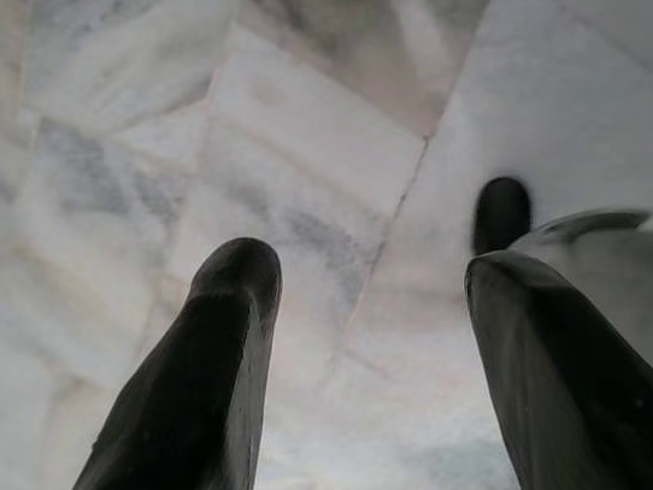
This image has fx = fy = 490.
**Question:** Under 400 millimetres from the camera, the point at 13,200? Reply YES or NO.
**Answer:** NO.

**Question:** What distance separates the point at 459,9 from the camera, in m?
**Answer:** 0.602 metres.

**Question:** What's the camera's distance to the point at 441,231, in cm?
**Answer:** 62.9 centimetres.

